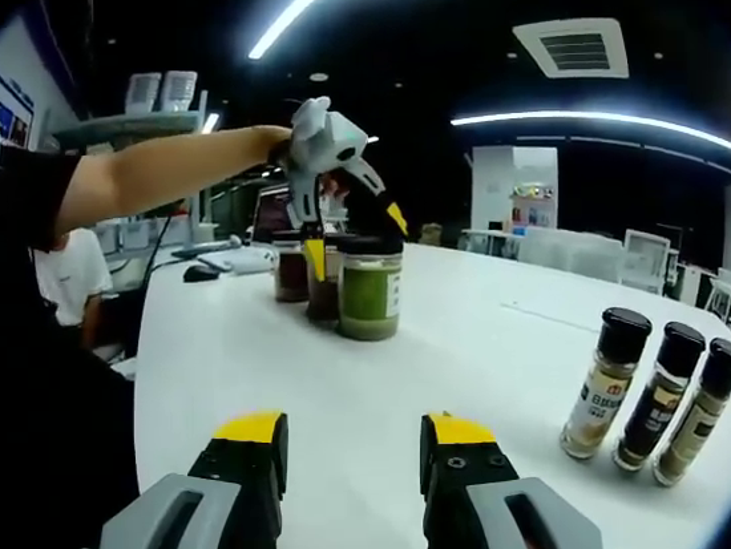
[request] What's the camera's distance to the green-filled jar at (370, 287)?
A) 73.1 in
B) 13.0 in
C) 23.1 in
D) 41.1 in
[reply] B
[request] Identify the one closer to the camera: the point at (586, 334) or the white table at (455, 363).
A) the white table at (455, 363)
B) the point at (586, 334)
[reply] A
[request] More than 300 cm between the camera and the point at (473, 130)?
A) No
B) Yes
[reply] B
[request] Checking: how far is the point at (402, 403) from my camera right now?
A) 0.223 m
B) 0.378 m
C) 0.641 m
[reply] A
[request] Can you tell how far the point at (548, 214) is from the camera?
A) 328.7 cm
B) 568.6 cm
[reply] A
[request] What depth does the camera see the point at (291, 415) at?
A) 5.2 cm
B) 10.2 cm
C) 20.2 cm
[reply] C
